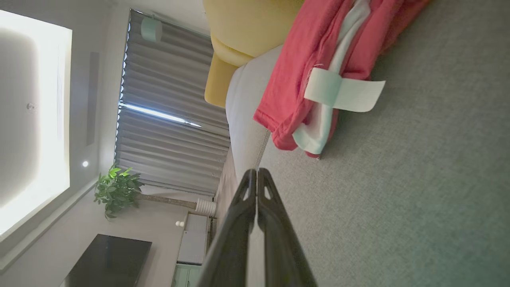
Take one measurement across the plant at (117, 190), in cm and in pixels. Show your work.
Real span ≈ 73.6 cm
Opposite edges: (111, 217), (122, 172)
Apparent span = √((122 - 111)² + (217 - 172)²) = 46 px
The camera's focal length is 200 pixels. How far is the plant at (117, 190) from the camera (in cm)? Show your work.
Depth = focal length · real span / apparent span = 200 · 73.6 / 46 = 320.0 cm
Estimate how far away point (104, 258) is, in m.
2.33
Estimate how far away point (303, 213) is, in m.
0.21
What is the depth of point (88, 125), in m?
3.14
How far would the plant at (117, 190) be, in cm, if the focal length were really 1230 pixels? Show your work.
Depth = focal length · real span / apparent span = 1230 · 73.6 / 46 = 1968.0 cm
